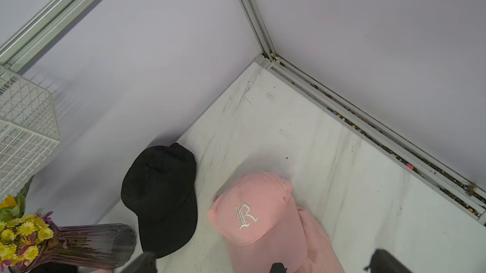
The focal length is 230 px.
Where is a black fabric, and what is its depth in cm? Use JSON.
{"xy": [157, 191], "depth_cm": 54.7}
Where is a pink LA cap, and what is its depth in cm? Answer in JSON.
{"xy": [254, 216], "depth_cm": 43.6}
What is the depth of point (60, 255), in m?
0.47
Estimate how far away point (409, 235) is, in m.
0.41
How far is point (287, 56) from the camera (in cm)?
65.1
